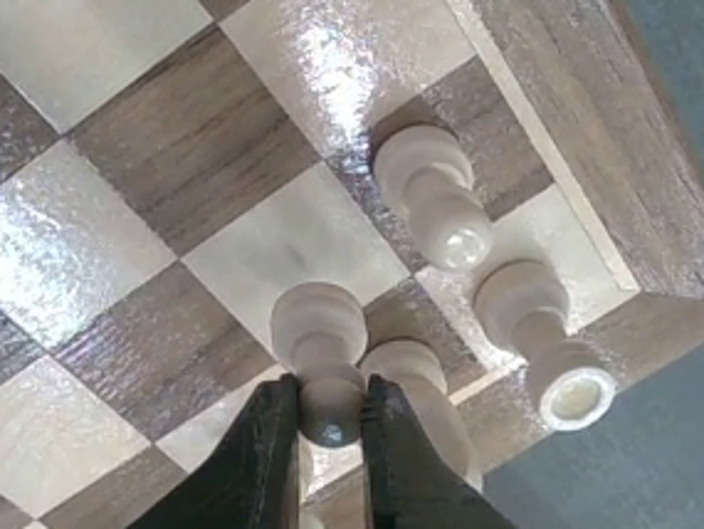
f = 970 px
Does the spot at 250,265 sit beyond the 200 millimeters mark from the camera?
no

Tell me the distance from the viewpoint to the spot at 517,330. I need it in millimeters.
The spot at 517,330 lies at roughly 175 millimeters from the camera.

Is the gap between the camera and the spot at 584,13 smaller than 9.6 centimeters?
no

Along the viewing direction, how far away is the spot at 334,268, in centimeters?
From where the picture was taken, the spot at 334,268 is about 17.5 centimeters away.

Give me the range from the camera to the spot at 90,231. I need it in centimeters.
The camera sees the spot at 90,231 at a depth of 16.2 centimeters.

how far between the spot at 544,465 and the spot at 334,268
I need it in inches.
The spot at 544,465 and the spot at 334,268 sit about 4.1 inches from each other.

